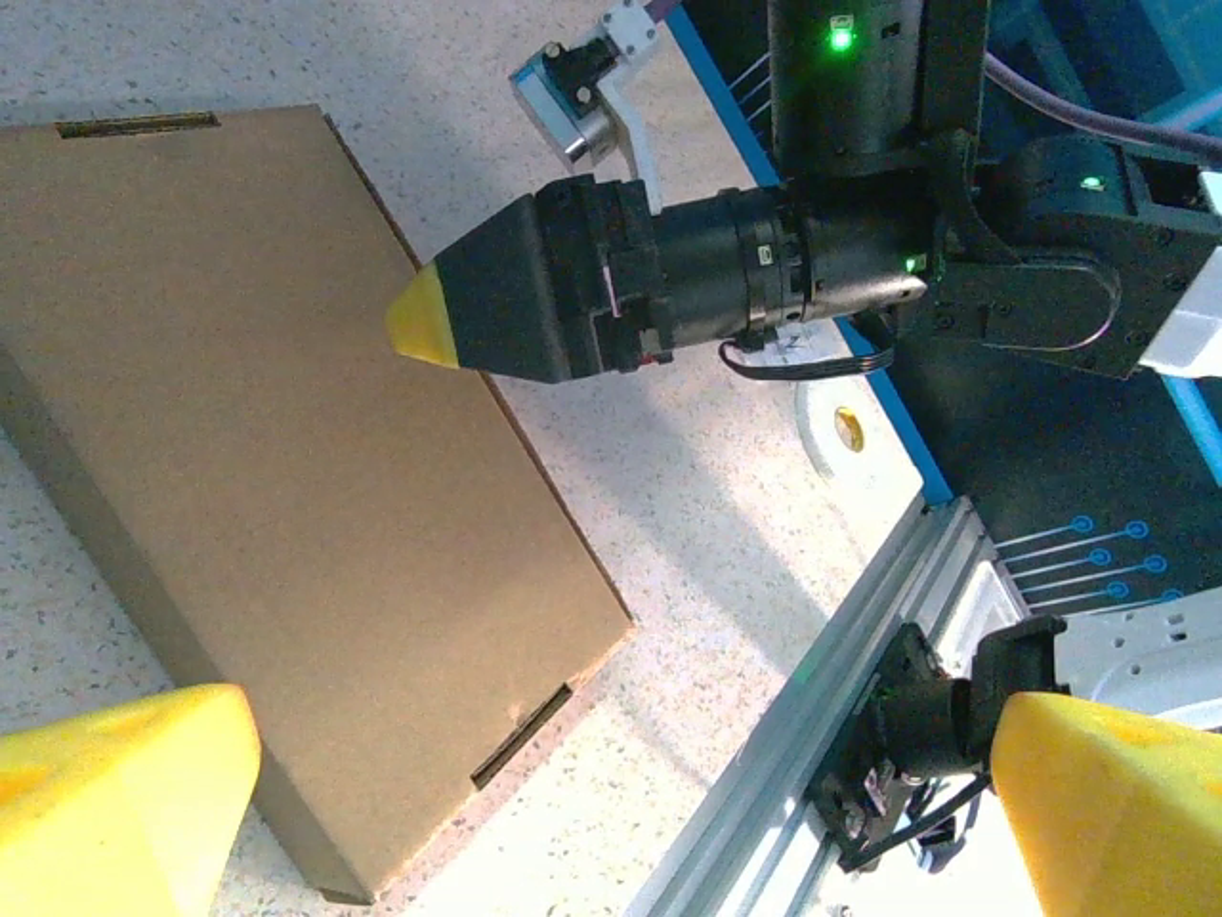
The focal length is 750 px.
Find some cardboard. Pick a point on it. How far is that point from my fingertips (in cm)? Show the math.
Where the fingertips would meet: at (621, 730), depth ≈ 9.3 cm
Cardboard: at (319, 516), depth ≈ 26.8 cm
Forward = object depth - fingertip depth = 26.8 - 9.3 = 17.5 cm
Right of the fingertips ≈ -10.7 cm
Down from the fingertips ≈ -1.3 cm
Distance = √(forward² + right² + down²) = √(17.5² + (-10.7)² + (-1.3)²) = 20.6 cm
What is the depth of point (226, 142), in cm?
29.4
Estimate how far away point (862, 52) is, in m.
0.226
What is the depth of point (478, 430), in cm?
32.6
